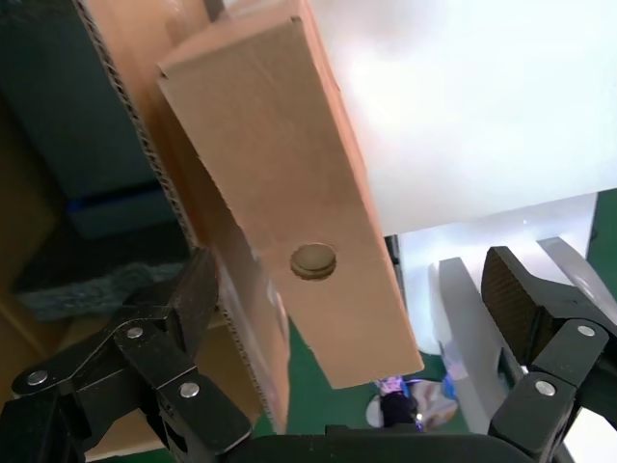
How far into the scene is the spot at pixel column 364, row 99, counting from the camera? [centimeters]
About 39.2 cm from the camera.

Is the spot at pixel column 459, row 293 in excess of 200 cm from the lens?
no

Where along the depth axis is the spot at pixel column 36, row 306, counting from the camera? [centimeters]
42.6 cm or so.

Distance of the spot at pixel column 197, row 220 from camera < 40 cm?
yes

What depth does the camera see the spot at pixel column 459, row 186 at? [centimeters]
45.7 cm from the camera.

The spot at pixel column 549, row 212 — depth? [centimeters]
Looks like 84.8 cm.

